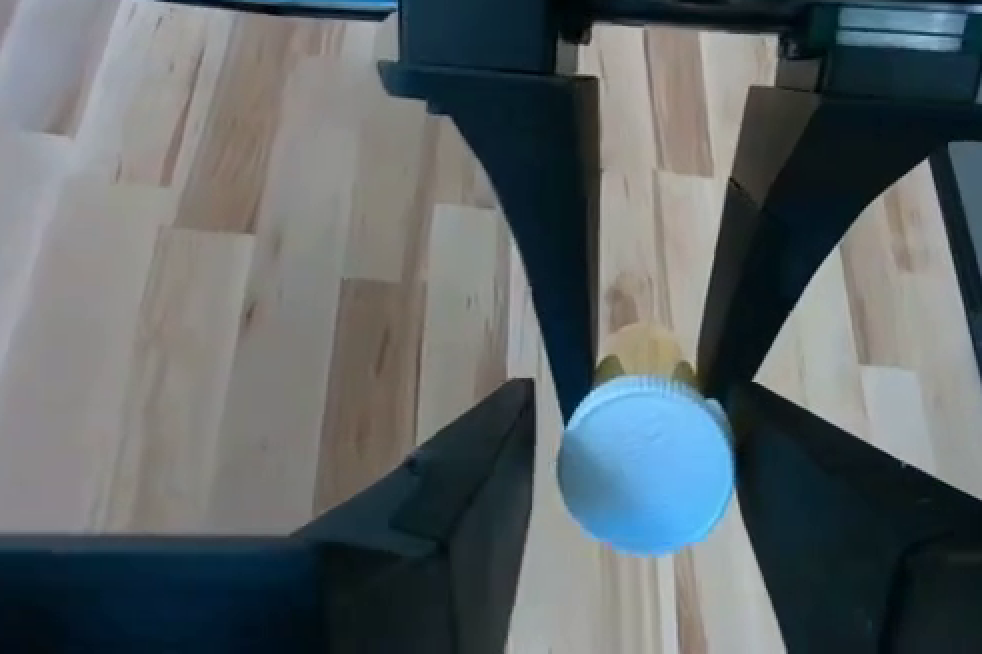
**Question:** What's the actual width across the white cap (centimeters)?
**Answer:** 2.5cm

**Question:** what depth is the white cap at
Give it in centimeters.
**Answer:** 9.1cm

